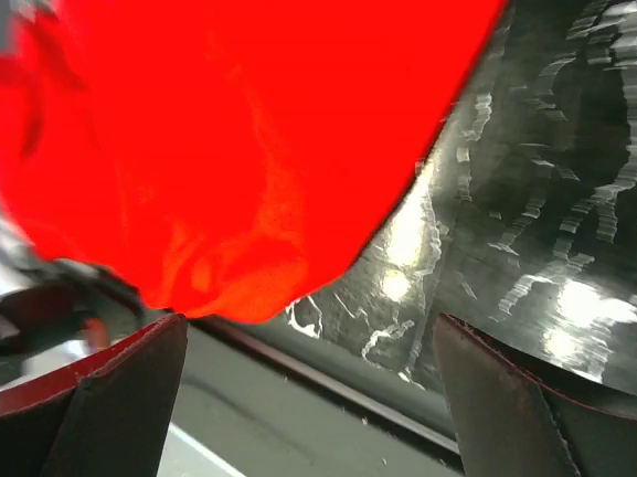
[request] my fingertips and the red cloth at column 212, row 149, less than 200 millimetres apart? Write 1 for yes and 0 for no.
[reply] 1
